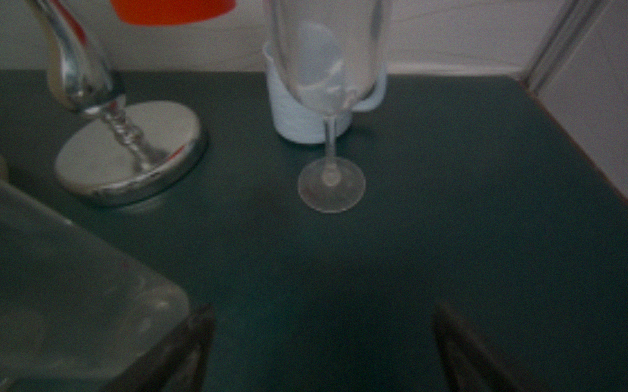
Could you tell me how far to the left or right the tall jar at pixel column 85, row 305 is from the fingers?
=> Just about 18.4 cm to the left.
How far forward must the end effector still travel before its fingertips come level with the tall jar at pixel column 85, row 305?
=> Roughly 5.1 cm.
